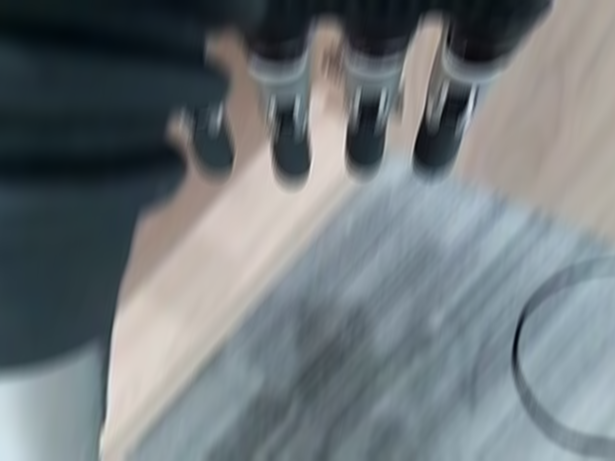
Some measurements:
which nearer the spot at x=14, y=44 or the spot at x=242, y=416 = the spot at x=14, y=44
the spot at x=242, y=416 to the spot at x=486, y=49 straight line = 60.2 cm
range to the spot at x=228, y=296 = 62.2 cm
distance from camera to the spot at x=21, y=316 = 5.7 cm
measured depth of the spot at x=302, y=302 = 66.9 cm
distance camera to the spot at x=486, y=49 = 11.7 cm
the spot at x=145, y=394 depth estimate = 59.6 cm
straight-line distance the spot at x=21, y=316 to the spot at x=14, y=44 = 3.2 cm
